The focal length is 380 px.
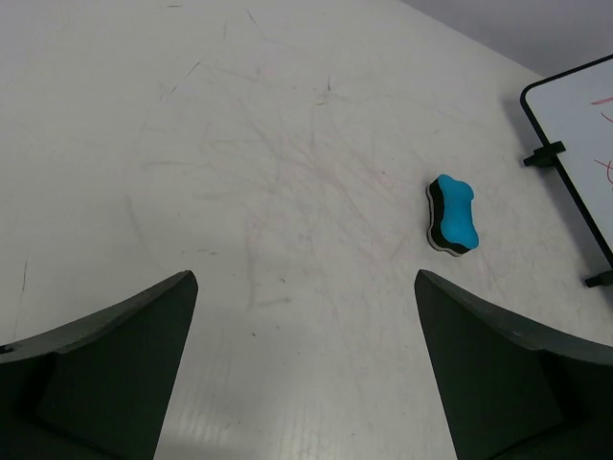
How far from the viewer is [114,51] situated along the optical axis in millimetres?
293

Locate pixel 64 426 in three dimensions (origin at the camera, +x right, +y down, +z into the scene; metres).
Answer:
(-0.047, 0.036, 0.071)

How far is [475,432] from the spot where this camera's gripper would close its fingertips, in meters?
0.077

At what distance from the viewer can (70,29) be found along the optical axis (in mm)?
286

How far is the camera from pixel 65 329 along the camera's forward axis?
89 millimetres

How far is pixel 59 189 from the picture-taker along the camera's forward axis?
0.233 metres

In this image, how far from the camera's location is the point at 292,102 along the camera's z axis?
0.339m

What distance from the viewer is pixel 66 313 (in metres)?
0.204

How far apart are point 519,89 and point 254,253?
0.459 meters

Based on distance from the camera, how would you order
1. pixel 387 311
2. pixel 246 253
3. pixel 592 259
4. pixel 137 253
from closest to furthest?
1. pixel 137 253
2. pixel 246 253
3. pixel 387 311
4. pixel 592 259

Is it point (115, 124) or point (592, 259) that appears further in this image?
point (592, 259)

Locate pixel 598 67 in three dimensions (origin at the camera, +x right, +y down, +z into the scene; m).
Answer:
(0.337, -0.196, 0.433)

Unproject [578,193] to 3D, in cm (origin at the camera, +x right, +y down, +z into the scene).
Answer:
(28.7, -4.6, 39.6)

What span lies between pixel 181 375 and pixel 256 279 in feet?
0.245

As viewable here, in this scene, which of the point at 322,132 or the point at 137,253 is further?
the point at 322,132

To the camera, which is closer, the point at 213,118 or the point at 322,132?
the point at 213,118

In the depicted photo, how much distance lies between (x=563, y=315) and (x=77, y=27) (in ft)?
1.588

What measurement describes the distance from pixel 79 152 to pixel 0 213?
5.9 cm

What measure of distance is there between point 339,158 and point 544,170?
27.6cm

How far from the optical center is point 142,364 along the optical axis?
0.339 ft

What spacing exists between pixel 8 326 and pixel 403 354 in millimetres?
240

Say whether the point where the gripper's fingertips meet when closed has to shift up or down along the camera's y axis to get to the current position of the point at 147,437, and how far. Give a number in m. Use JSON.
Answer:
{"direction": "down", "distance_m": 0.041}

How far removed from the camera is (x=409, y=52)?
0.445 meters

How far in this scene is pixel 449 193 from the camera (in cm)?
33.2

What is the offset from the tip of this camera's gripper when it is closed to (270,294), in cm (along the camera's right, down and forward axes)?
(-2.4, 2.2, 10.3)

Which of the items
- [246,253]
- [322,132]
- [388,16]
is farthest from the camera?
[388,16]

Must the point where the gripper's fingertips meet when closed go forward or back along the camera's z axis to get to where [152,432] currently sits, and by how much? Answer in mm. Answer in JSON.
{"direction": "back", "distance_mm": 39}
